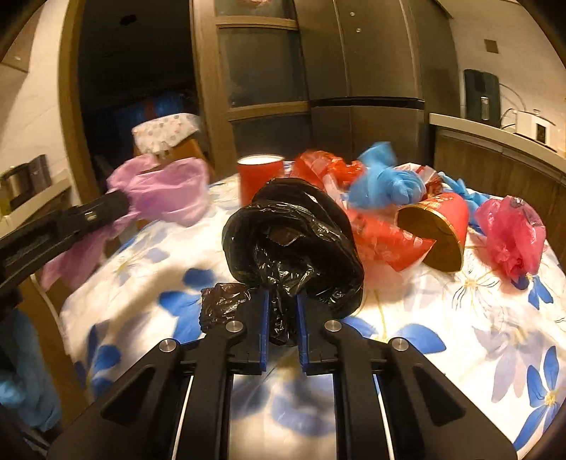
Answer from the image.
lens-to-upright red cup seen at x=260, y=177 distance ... 8.9 in.
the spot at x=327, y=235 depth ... 4.5 in.
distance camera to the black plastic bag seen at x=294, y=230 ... 4.7 in.
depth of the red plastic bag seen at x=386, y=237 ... 5.4 in.
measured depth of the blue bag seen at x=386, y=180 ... 7.9 in.
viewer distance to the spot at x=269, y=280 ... 4.5 in.
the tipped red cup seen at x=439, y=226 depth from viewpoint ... 6.6 in.
